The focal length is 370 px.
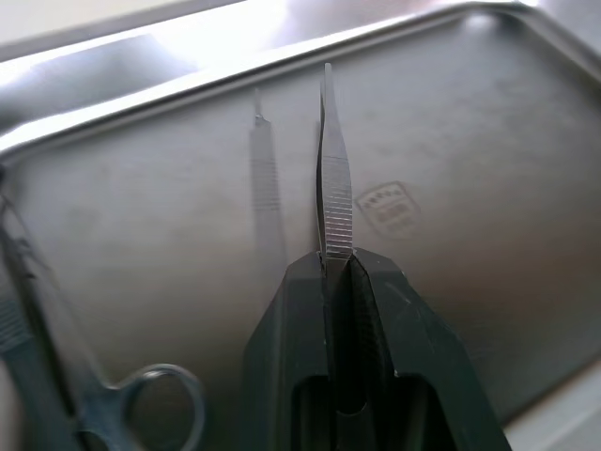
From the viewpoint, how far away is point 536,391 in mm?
100

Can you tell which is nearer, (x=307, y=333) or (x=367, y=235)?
(x=307, y=333)

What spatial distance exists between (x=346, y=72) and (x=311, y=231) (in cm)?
8.6

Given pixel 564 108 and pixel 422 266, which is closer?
pixel 422 266

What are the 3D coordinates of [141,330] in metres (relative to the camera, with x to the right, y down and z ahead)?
(-0.045, 0.030, 0.103)

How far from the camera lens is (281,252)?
0.370ft

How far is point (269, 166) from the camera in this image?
13.1 centimetres

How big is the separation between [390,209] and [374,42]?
98 millimetres

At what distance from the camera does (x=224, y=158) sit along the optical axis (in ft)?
0.443

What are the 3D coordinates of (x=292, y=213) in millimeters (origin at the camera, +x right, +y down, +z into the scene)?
(-3, -3, 120)

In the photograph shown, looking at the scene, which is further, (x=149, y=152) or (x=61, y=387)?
(x=149, y=152)

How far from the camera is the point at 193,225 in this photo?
4.77 inches

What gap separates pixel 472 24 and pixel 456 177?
4.26 inches

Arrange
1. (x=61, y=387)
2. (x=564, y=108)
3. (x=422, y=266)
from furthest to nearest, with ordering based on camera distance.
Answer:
(x=564, y=108) → (x=422, y=266) → (x=61, y=387)

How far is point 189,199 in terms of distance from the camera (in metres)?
0.126

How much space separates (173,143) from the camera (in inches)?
5.48

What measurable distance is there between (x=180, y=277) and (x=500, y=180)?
11.7 centimetres

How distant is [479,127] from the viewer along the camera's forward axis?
0.153 meters

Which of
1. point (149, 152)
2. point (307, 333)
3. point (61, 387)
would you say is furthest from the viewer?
point (149, 152)

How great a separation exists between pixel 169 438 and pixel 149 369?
0.018 m

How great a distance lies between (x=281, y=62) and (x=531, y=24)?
14.0 centimetres

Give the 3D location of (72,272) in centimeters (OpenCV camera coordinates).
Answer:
(-7.0, 1.5, 11.3)

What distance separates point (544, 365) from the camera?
103 mm
